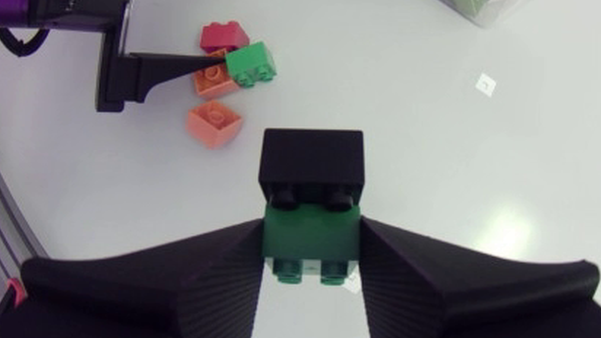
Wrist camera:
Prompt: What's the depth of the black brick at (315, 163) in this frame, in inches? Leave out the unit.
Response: 3.7

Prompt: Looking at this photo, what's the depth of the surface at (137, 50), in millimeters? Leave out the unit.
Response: 290

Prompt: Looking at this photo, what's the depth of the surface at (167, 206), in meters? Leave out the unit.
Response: 0.280

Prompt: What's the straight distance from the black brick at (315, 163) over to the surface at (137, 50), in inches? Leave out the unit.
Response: 11.2

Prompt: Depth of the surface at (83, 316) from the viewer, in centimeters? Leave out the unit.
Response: 4.1

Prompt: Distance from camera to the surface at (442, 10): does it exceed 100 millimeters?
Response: yes

